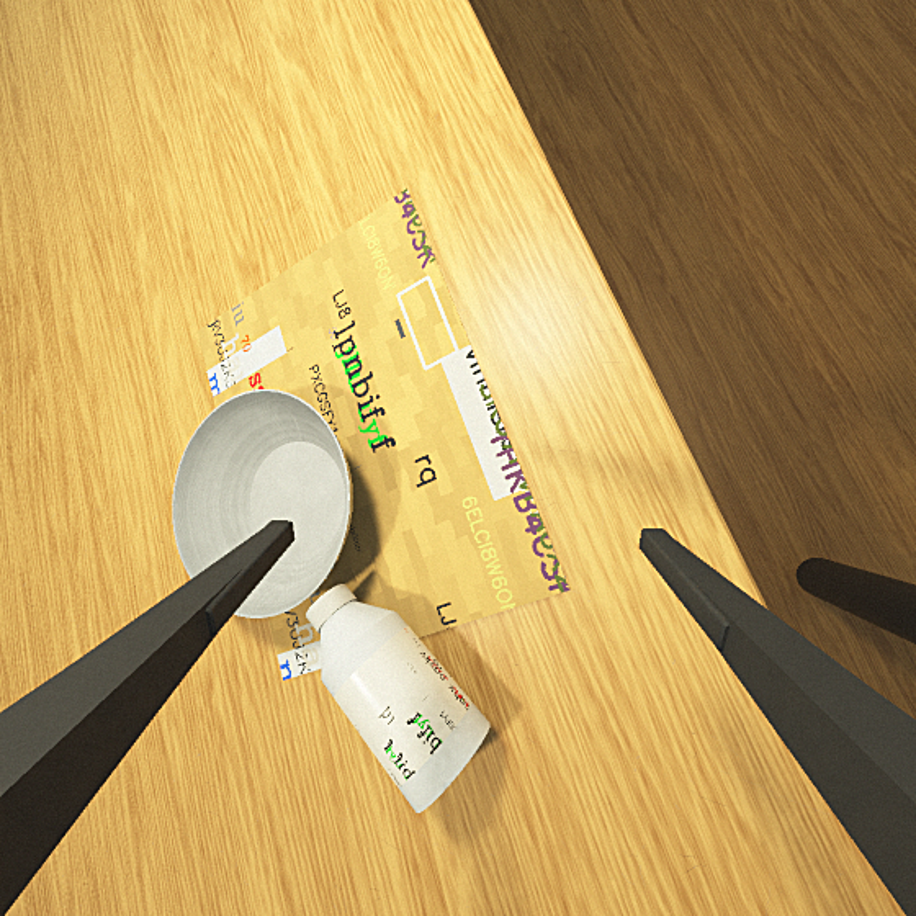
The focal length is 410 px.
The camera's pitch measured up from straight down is 20 deg.
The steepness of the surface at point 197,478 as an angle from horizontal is 58 deg.
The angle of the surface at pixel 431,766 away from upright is 72 deg.
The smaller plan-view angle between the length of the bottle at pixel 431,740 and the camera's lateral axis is 43 deg.
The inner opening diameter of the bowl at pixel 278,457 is 15.0 centimetres.
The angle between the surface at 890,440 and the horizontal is 0 deg.
